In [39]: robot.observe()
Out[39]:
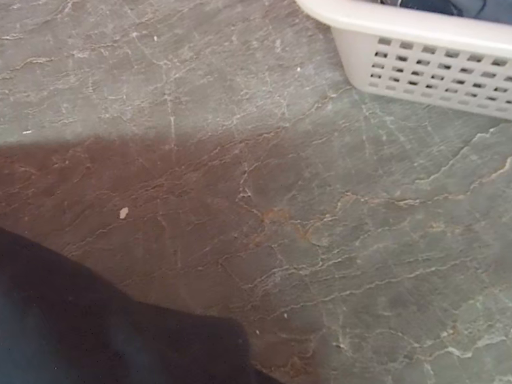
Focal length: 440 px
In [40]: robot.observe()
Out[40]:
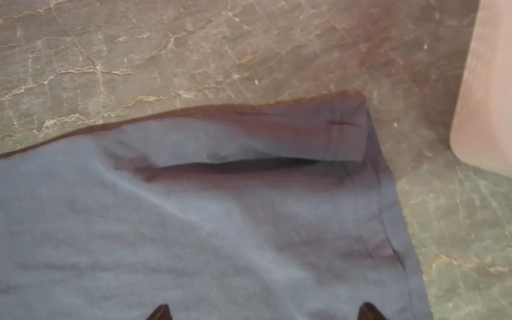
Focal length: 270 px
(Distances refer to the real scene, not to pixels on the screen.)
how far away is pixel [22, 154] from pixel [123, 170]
96 mm
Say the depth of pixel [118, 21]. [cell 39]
343 mm
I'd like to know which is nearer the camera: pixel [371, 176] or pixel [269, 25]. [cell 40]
pixel [371, 176]
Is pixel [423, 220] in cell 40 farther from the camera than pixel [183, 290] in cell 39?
no
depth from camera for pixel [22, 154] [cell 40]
235 mm
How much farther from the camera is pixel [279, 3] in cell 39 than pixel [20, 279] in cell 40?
116 mm
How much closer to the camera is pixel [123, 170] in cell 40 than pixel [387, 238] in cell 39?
43 mm
